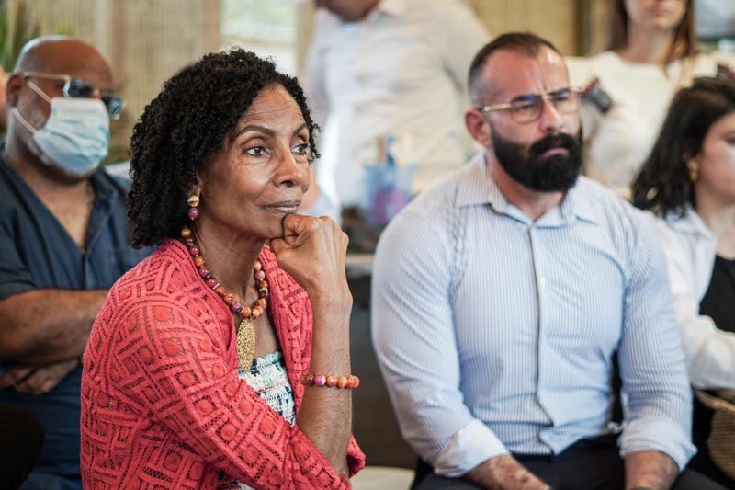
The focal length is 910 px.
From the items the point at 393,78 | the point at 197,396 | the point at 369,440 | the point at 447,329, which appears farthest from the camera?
the point at 393,78

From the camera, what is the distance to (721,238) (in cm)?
283

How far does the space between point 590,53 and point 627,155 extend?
9.05 feet

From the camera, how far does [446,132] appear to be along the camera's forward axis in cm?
420

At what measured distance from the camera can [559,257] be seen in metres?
2.44

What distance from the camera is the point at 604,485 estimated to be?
2338 millimetres

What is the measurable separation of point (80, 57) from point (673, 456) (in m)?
1.93

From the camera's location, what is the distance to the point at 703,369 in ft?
8.43

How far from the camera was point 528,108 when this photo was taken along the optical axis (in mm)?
2480

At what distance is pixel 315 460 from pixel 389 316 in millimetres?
999

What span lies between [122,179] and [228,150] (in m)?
1.10

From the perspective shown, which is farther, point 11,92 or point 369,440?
point 369,440

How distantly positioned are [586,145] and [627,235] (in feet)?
3.43

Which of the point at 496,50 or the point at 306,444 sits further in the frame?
the point at 496,50

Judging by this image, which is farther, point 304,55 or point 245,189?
point 304,55

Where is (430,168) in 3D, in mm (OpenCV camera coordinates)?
(288, -349, 4141)

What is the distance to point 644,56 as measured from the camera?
11.6 ft

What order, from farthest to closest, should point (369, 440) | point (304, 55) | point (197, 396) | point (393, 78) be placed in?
point (304, 55)
point (393, 78)
point (369, 440)
point (197, 396)

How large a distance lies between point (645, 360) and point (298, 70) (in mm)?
3587

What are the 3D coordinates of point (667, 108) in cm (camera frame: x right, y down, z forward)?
(110, -50, 331)

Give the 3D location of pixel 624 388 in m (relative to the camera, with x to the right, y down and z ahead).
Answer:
(0.71, 0.39, 2.49)

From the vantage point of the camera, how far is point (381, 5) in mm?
4109

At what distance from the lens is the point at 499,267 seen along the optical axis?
241cm
